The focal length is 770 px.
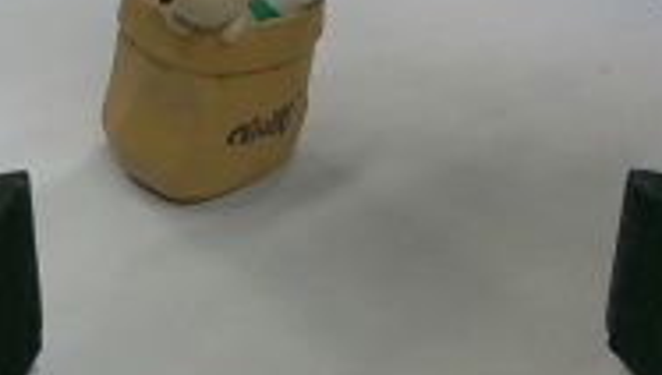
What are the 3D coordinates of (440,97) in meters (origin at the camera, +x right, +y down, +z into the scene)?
(0.055, -0.046, 0.398)

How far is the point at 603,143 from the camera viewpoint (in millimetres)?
391

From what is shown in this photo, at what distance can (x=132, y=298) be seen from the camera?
259 mm

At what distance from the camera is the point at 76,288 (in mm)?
257

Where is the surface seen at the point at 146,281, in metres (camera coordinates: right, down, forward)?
(-0.065, 0.033, 0.267)

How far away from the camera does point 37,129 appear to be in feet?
1.042

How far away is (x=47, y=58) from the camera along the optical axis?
35.9 cm

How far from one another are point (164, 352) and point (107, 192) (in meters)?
0.080

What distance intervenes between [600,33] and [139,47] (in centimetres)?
32.4

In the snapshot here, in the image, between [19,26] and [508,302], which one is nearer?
[508,302]

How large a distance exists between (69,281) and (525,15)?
342mm

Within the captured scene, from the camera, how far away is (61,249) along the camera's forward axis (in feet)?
0.883

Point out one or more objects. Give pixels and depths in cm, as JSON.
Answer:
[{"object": "bear pot", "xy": [207, 97], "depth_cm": 26.9}]

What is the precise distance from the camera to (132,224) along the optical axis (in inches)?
11.27

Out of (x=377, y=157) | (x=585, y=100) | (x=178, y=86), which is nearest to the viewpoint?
(x=178, y=86)

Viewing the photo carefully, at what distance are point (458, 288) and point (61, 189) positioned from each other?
0.157 m

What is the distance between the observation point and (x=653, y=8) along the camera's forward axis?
532 mm

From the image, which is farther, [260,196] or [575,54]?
[575,54]
